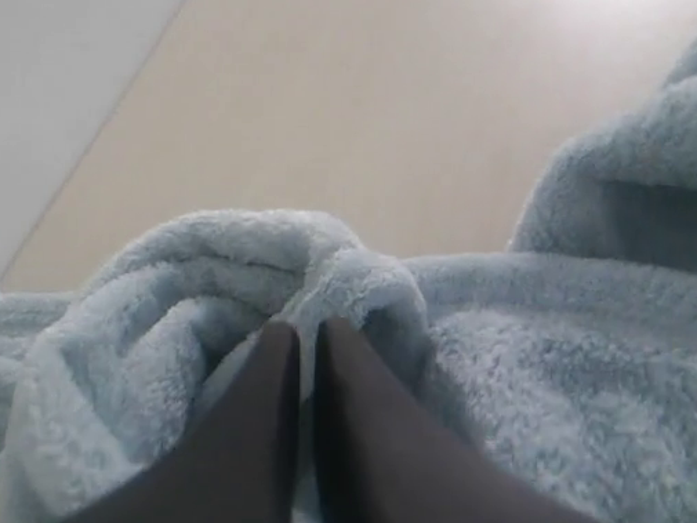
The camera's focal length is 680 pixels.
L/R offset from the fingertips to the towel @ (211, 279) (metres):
left by 0.029
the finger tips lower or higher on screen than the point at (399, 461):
higher
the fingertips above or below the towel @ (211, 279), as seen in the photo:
below
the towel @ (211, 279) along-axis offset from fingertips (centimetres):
7.8
